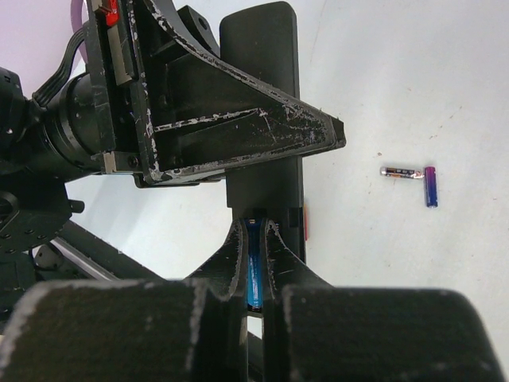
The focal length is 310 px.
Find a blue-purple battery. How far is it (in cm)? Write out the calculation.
Pixel: (430, 174)
Edge pixels: (429, 166), (432, 207)
Apparent span = √((432 − 429)² + (207 − 166)²) = 41 px
Actual span ≈ 4.3 cm
Depth = focal length × actual span ÷ apparent span = 310 × 4.3 ÷ 41 = 32.5 cm
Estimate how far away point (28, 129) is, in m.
0.183
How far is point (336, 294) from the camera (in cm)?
3.4
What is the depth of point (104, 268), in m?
0.454
